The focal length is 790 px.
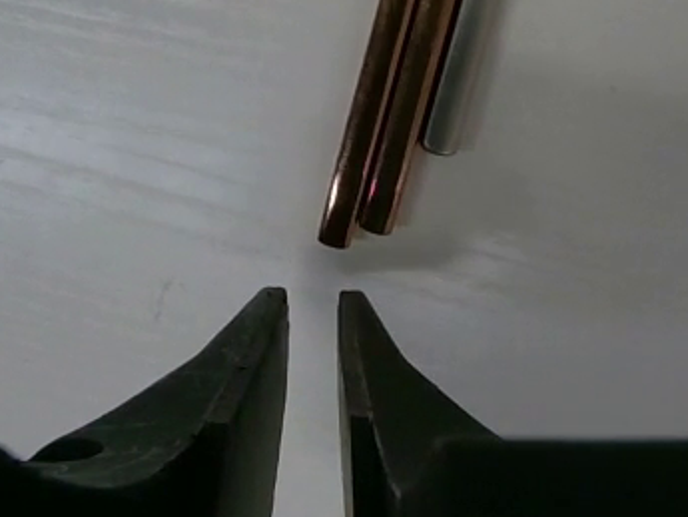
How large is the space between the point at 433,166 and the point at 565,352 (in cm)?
5.1

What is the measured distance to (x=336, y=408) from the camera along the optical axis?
180mm

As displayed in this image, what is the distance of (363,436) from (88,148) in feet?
0.318

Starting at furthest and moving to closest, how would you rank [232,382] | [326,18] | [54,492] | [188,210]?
[188,210]
[326,18]
[232,382]
[54,492]

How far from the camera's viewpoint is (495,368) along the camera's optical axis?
172 mm

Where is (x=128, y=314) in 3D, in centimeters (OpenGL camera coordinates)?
(-4.7, -1.2, -17.2)

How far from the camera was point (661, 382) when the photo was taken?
0.558 feet

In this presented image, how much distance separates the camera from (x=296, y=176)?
153mm

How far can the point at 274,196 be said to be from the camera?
15.5cm

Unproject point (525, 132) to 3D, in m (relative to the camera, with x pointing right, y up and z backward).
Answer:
(0.034, 0.024, -0.145)

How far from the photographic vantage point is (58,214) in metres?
0.161

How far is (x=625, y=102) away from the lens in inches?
5.55

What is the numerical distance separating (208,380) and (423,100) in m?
0.069

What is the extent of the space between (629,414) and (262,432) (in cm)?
9.8

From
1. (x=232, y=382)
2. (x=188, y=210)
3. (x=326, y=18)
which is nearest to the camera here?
(x=232, y=382)

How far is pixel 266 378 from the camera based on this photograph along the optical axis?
0.382ft

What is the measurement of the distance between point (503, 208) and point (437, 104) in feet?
0.084

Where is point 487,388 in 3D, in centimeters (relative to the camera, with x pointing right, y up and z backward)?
(3.1, -2.8, -17.4)

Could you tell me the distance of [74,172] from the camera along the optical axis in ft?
0.511

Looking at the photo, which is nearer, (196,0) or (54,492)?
(54,492)

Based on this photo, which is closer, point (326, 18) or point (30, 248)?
point (326, 18)

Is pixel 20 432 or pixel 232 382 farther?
pixel 20 432
